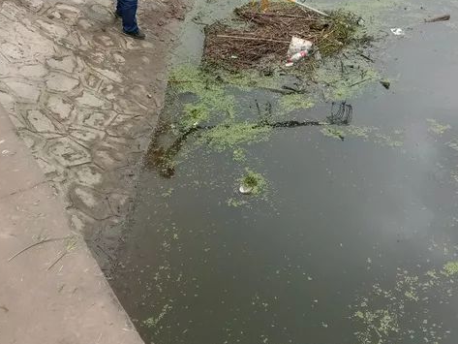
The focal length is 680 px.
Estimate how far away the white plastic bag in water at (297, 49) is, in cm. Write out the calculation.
Edge pixels: (292, 36), (292, 65)
Physical span ≈ 29.7 cm
Apparent span = 65 − 36 = 29 px
Depth = focal length × physical span ÷ apparent span = 680 × 29.7 ÷ 29 = 696.4 cm
